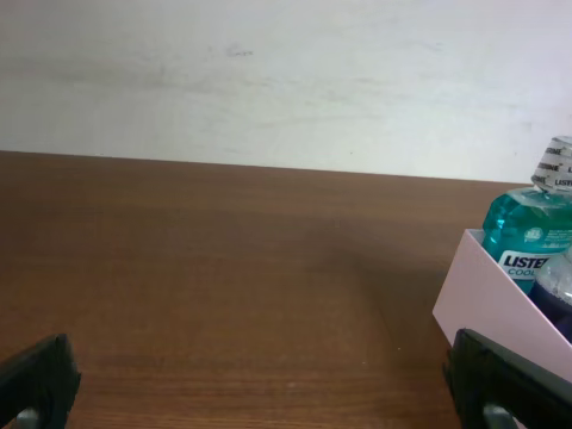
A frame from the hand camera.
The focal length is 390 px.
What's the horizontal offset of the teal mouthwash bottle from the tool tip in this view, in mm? right: 192 mm
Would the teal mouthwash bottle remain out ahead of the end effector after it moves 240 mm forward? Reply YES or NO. NO
